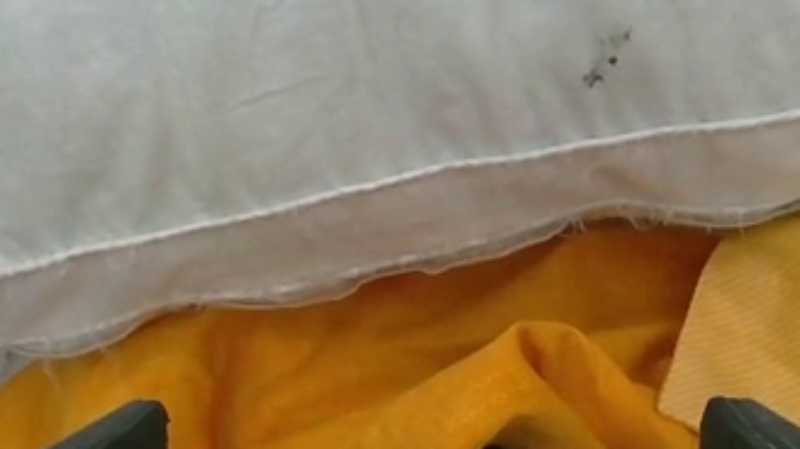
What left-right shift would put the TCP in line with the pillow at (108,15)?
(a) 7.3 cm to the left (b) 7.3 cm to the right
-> a
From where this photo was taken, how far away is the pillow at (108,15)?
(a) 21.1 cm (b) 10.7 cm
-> a
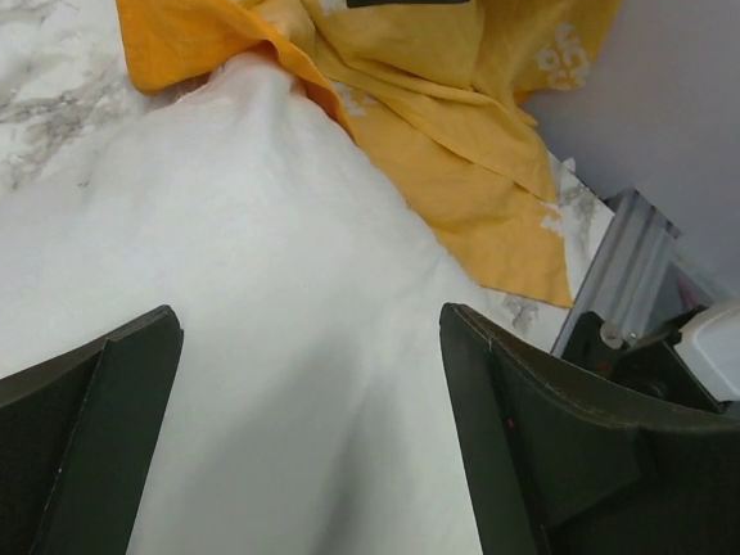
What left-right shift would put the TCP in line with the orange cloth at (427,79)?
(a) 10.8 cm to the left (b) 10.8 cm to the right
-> b
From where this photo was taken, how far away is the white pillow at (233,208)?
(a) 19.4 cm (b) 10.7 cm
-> a
